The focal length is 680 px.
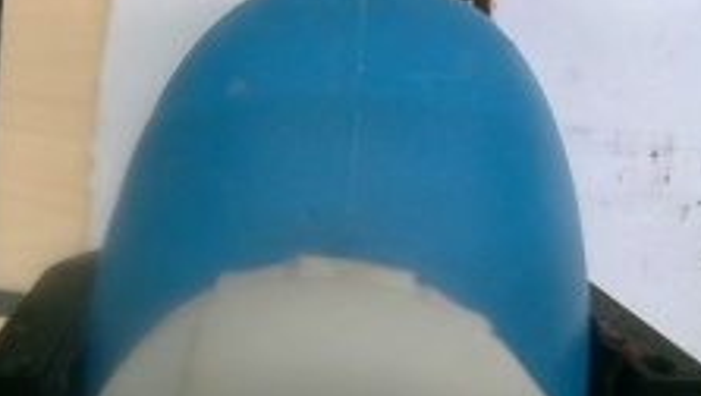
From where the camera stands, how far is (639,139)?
0.48m

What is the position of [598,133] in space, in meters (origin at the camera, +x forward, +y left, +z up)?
(0.479, -0.157, 0.040)

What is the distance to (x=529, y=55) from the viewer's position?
47.7cm

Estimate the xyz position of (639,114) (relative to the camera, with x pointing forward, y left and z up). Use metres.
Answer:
(0.480, -0.181, 0.052)

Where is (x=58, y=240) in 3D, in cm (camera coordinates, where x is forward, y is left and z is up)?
(46.8, 21.2, -3.0)

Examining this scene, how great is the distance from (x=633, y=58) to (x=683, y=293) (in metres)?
0.15

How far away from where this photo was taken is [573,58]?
0.48 m

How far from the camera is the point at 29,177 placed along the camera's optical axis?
1.535 ft

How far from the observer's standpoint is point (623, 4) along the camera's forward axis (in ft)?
1.58

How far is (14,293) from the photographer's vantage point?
1.525ft

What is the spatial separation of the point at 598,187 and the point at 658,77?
78mm

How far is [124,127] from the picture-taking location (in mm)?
461

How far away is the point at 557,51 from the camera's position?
1.569 ft

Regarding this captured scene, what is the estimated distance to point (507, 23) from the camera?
18.79 inches
